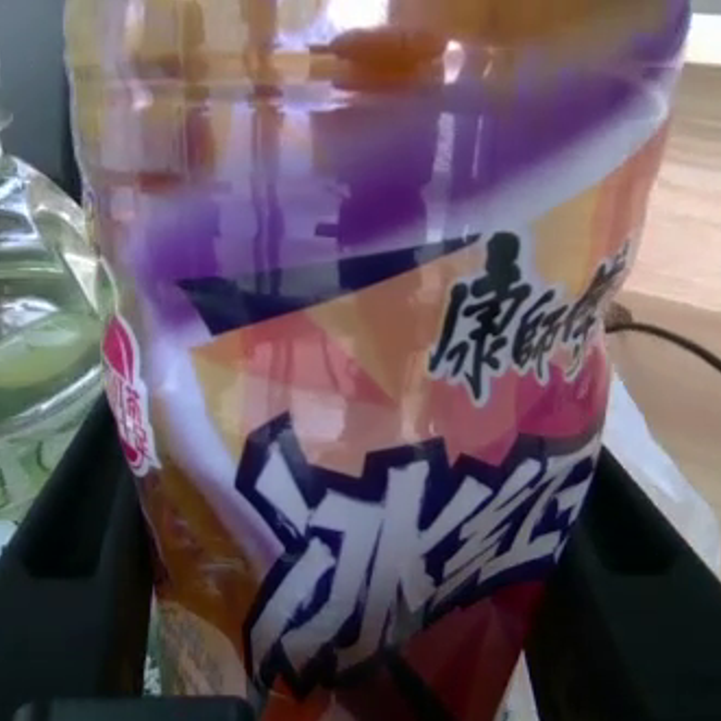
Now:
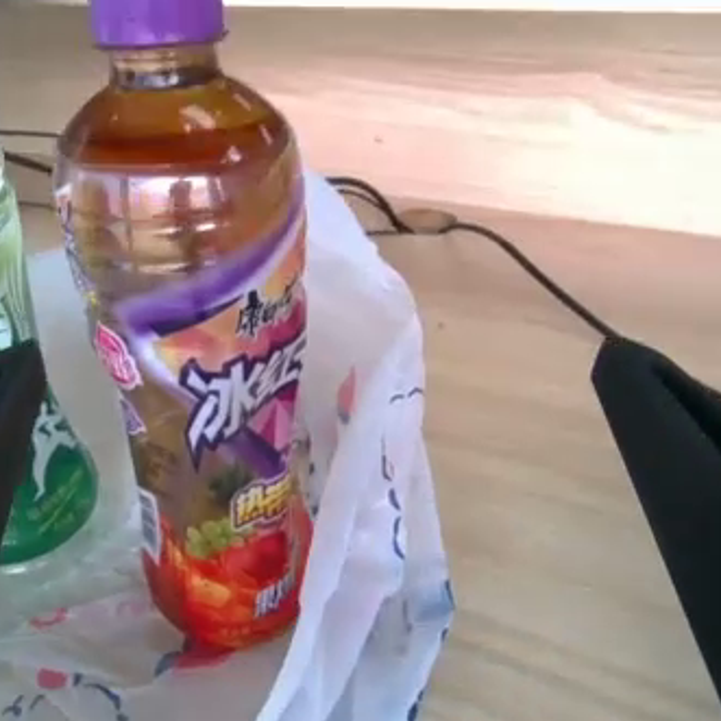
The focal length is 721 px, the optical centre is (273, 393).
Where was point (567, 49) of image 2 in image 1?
out of view
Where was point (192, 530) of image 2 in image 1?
out of view
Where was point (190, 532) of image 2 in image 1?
out of view
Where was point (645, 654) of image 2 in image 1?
out of view
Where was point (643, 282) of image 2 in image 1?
out of view
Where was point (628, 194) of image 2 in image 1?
out of view
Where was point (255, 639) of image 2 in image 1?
out of view
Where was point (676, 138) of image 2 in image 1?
out of view
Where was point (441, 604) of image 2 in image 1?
out of view
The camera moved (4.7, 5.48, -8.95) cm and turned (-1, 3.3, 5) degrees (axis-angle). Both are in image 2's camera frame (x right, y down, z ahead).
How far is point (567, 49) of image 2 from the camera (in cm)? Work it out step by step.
In image 1: out of view, so can't triangulate
Estimated depth ≈ 45.6 cm
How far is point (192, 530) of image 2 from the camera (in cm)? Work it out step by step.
In image 1: out of view, so can't triangulate
Estimated depth ≈ 22.0 cm
